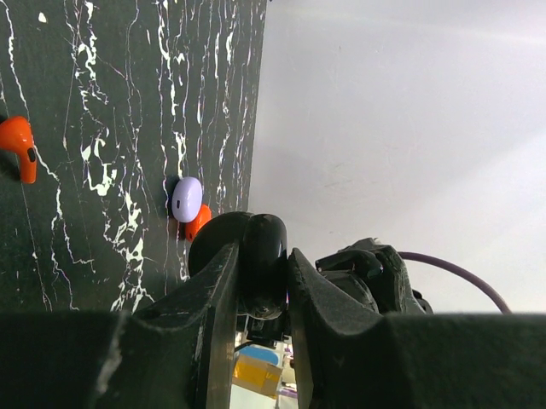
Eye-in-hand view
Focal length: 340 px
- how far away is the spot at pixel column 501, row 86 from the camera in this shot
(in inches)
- Approx. 25.5 inches
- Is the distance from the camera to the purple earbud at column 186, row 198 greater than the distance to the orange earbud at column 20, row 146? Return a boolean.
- True
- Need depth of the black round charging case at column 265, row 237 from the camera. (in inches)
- Approx. 5.4 inches
